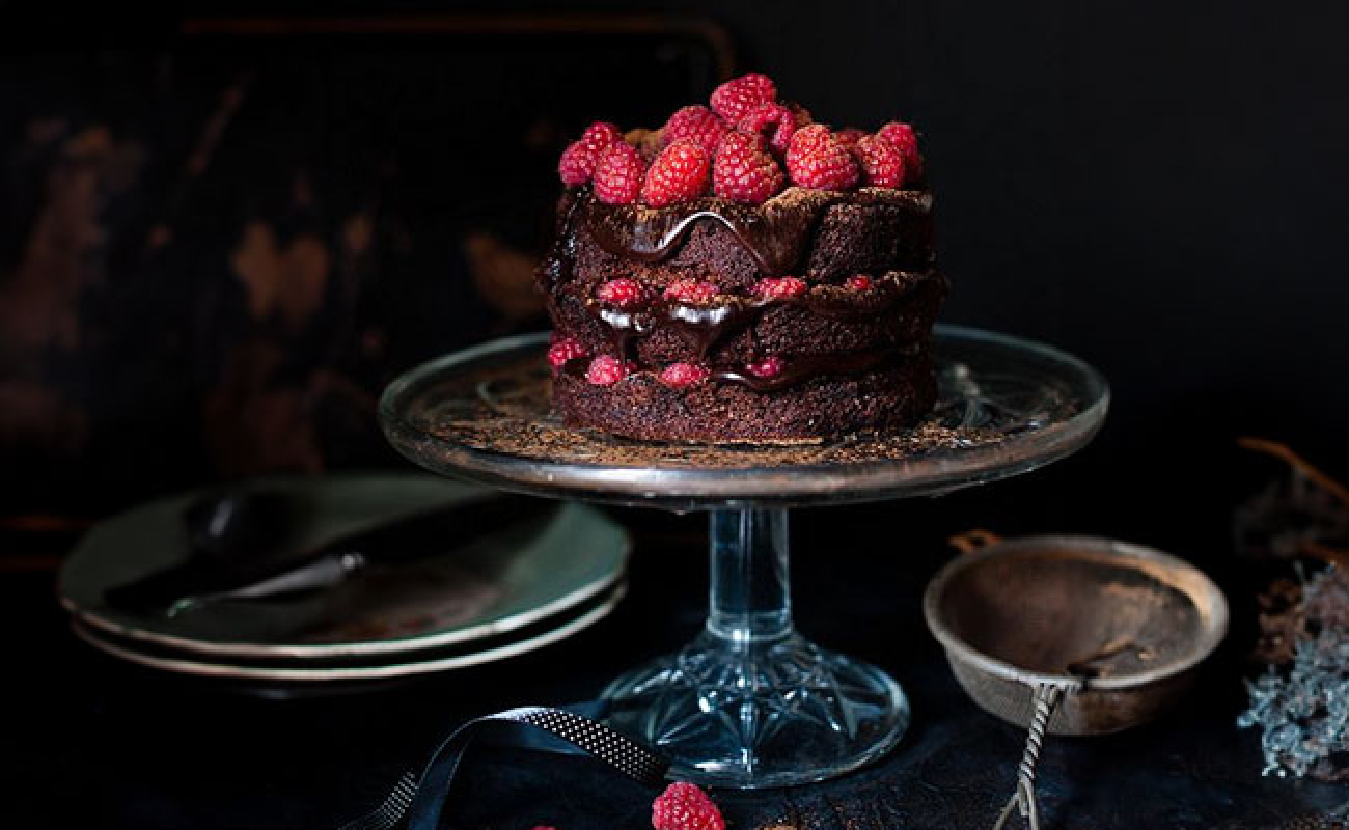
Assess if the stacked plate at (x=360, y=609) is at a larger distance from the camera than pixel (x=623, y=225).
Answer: yes
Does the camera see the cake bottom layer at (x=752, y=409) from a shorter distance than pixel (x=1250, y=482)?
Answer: yes
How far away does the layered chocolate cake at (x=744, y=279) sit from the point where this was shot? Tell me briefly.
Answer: Depth: 89.0 centimeters.
